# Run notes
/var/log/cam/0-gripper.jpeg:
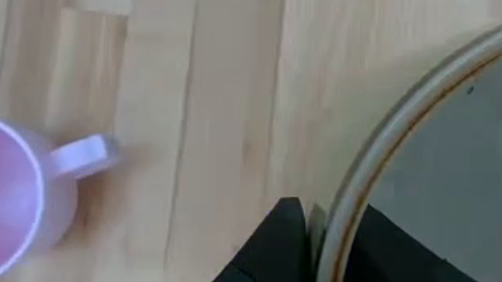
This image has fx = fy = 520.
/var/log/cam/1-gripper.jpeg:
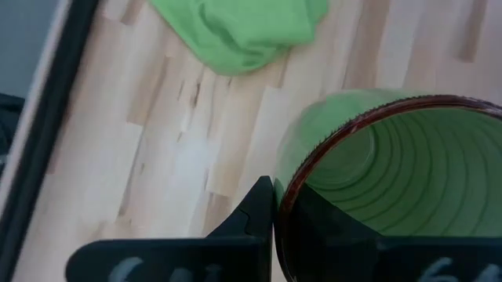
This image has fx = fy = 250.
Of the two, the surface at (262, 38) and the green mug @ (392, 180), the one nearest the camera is the green mug @ (392, 180).
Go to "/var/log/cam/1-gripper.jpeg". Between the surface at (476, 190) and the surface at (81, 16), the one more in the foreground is the surface at (476, 190).
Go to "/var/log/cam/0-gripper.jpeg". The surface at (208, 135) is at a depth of 13.9 inches.
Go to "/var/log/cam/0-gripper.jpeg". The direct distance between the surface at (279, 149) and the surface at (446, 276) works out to 5.5 inches.
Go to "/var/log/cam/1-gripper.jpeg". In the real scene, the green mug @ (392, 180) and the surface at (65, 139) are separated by 13.7 inches, point to point.
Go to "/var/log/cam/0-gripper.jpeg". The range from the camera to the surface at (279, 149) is 8.2 inches.
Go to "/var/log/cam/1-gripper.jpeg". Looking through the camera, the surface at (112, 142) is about 12.2 inches away.
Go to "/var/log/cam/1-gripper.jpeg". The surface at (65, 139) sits 12.0 inches from the camera.
